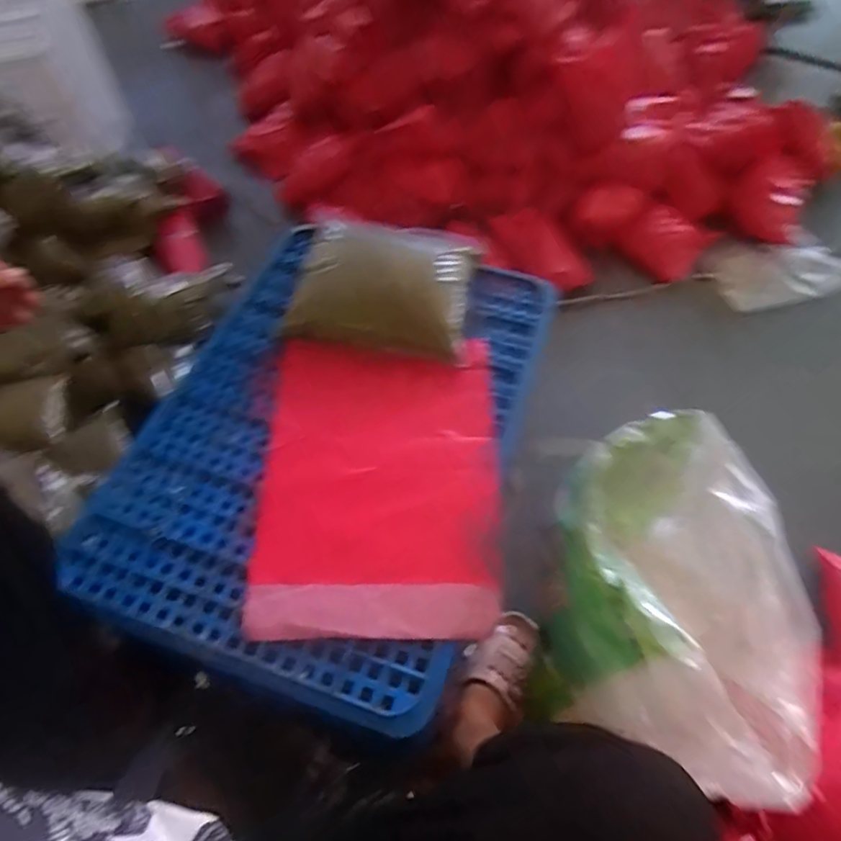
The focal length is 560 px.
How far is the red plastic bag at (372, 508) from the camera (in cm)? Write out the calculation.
Opposite edges: (370, 350), (370, 638)
Actual size ≈ 32.2 cm
Apparent size = 638 - 350 = 288 px
Distance from the camera = focal length × actual size / apparent size = 560 × 32.2 / 288 = 62.6 cm
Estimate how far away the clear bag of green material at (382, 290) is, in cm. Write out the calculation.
Opposite edges: (300, 275), (467, 301)
Actual size ≈ 22.1 cm
Apparent size = √((467 - 300)² + (301 - 275)²) = 169 px
Distance from the camera = focal length × actual size / apparent size = 560 × 22.1 / 169 = 73.2 cm
